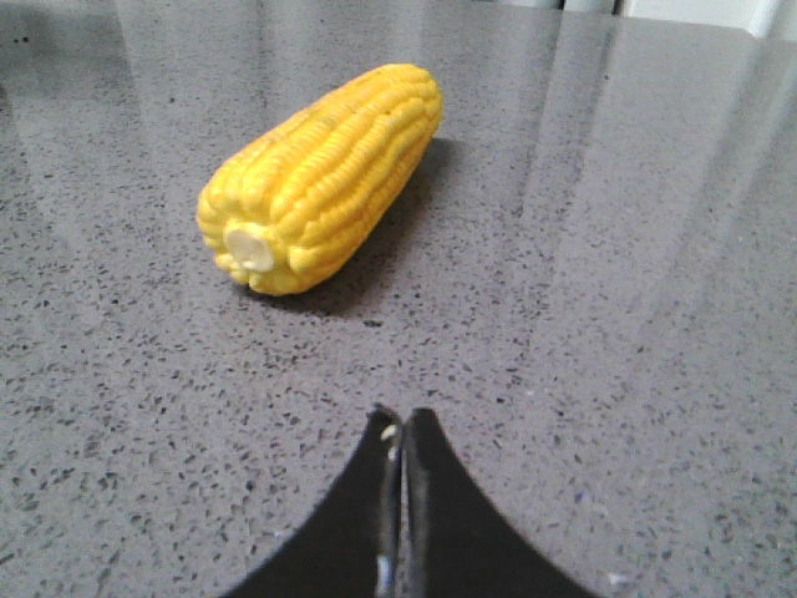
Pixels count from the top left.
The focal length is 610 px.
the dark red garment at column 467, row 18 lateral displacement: not found
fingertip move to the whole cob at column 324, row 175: left: 2.4 cm, up: 3.6 cm, forward: 9.7 cm
